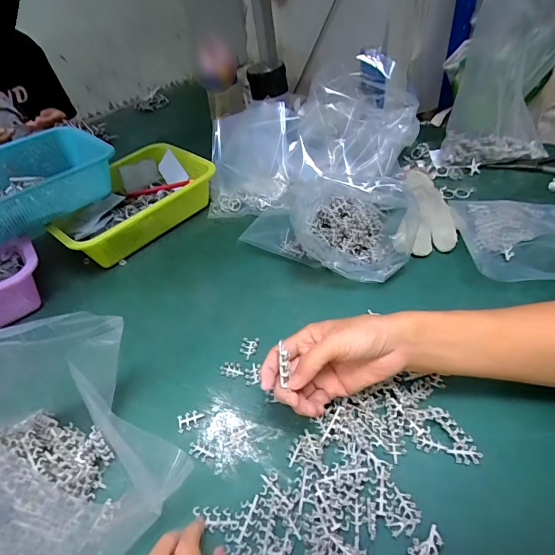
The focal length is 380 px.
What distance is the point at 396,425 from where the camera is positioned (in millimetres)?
362

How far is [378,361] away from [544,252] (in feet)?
1.019

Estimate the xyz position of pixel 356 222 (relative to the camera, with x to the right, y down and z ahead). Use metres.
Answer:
(0.109, -0.076, 0.527)

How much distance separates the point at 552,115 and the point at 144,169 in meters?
1.280

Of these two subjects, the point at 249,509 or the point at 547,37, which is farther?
the point at 547,37

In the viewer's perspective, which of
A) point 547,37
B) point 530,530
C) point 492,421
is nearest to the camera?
point 530,530

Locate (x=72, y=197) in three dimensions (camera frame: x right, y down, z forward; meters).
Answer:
(-0.313, -0.121, 0.582)

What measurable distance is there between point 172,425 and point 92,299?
0.857 feet

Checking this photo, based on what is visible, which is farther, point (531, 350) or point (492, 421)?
point (492, 421)

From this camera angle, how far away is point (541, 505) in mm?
309

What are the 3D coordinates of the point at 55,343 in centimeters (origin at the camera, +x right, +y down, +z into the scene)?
(-17.7, 5.2, 30.4)

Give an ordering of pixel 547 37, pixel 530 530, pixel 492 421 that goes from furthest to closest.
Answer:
pixel 547 37
pixel 492 421
pixel 530 530

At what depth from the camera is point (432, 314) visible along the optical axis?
13.23 inches

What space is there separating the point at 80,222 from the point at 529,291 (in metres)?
0.665

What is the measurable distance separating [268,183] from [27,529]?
564 mm

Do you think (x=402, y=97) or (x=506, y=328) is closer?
(x=506, y=328)

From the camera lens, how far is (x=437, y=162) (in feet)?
2.303

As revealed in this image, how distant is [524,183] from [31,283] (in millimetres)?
774

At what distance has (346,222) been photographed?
0.532 m

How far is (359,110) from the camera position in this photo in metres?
0.666

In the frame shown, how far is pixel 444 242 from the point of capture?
1.764ft

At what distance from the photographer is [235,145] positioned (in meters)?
0.748

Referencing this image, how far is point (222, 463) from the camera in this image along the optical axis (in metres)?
0.365
